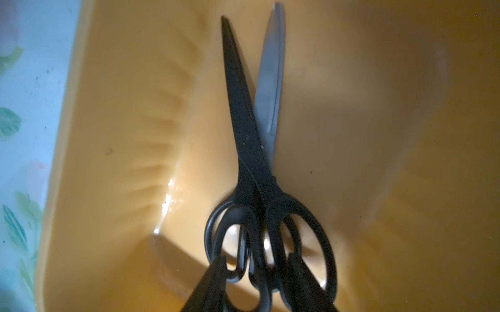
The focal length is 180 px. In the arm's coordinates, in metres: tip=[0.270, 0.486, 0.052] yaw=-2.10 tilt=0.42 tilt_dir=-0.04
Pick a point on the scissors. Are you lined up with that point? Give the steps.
Scissors: pixel (251, 151)
Where the gripper would land: (258, 247)
Error right in the picture ≈ -0.007 m
Error up in the picture ≈ 0.055 m
Picture right, in the arm's axes = (cos(yaw), sin(yaw)) = (cos(-2.10), sin(-2.10)) = (-0.505, -0.863)
Picture up, in the arm's axes = (-sin(yaw), cos(yaw)) = (0.863, -0.505)
Move = error right × picture right + error up × picture up = -0.007 × (-0.505, -0.863) + 0.055 × (0.863, -0.505) = (0.051, -0.022) m
Goal = tip + move = (0.270, 0.486) + (0.051, -0.022) = (0.321, 0.464) m
Distance to move = √(0.051² + (-0.022)²) = 0.056 m
Lined up (within 0.02 m)? 0.056 ≥ 0.02, so no
